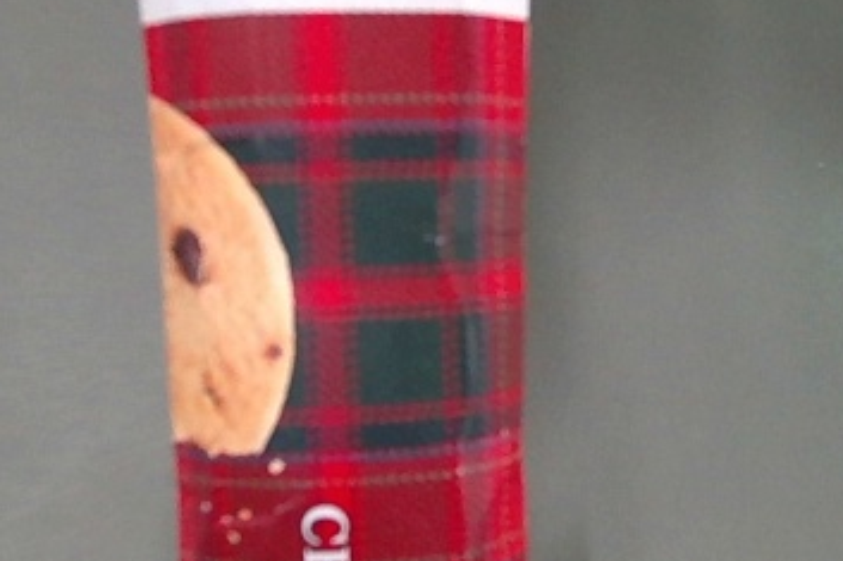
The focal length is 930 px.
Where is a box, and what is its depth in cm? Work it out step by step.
Location: (347, 275)
Edge pixels: (160, 253), (523, 252)
Span in the image = sqrt((523 - 160)**2 + (253 - 252)**2) = 363 px
True span ~ 3.6 cm
Depth = focal length * true span / span in the image = 930 * 3.6 / 363 = 9.2 cm
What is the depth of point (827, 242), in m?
0.416
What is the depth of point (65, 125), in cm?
34.8
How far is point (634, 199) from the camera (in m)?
0.394
